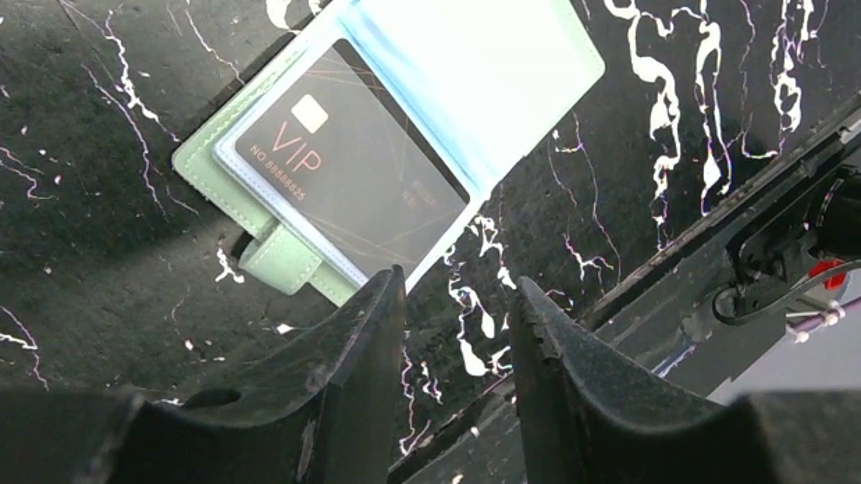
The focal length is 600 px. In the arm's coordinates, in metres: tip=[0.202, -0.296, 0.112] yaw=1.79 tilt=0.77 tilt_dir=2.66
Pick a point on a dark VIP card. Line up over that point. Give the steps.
Dark VIP card: pixel (335, 146)
Going straight down, the gripper lands at: (333, 197)
Gap right in the picture ≈ 0.003 m
Gap up in the picture ≈ 0.018 m
Picture right, in the arm's axes = (cos(yaw), sin(yaw)) = (cos(1.79), sin(1.79)) = (-0.217, 0.976)
Picture up, in the arm's axes = (-sin(yaw), cos(yaw)) = (-0.976, -0.217)
Move = gap right * picture right + gap up * picture up = 0.003 * (-0.217, 0.976) + 0.018 * (-0.976, -0.217) = (-0.018, -0.001) m
Target = tip + move = (0.202, -0.296) + (-0.018, -0.001) = (0.184, -0.297) m
Distance to move = sqrt((-0.018)^2 + (-0.001)^2) = 0.018 m
Lined up before moving (within 0.02 m)? 0.018 < 0.02, so yes
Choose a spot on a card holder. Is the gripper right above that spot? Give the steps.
Card holder: pixel (454, 14)
Going straight down, the gripper lands at: (333, 197)
Gap right in the picture ≈ 0.052 m
Gap up in the picture ≈ 0.062 m
Picture right, in the arm's axes = (cos(yaw), sin(yaw)) = (cos(1.79), sin(1.79)) = (-0.217, 0.976)
Picture up, in the arm's axes = (-sin(yaw), cos(yaw)) = (-0.976, -0.217)
Move = gap right * picture right + gap up * picture up = 0.052 * (-0.217, 0.976) + 0.062 * (-0.976, -0.217) = (-0.072, 0.037) m
Target = tip + move = (0.202, -0.296) + (-0.072, 0.037) = (0.130, -0.259) m
Distance to move = sqrt((-0.072)^2 + 0.037^2) = 0.081 m
Lined up (within 0.02 m)? 0.081 >= 0.02, so no
